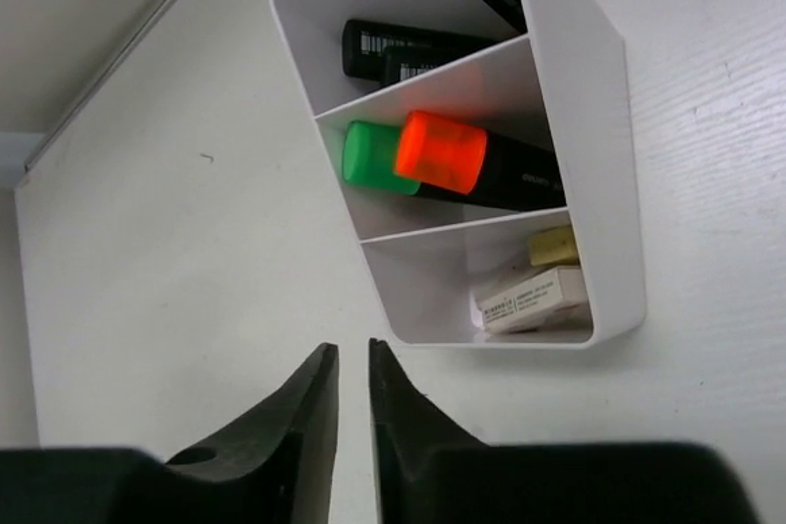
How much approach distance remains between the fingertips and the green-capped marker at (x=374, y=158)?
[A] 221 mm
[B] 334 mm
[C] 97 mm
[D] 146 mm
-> C
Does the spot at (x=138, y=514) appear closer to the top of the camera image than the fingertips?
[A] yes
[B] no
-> B
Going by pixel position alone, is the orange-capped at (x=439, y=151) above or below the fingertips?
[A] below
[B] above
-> B
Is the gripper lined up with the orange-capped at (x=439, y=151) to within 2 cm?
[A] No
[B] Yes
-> A
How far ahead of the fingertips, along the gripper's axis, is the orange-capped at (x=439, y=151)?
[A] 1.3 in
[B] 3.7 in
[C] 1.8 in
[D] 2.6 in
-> B
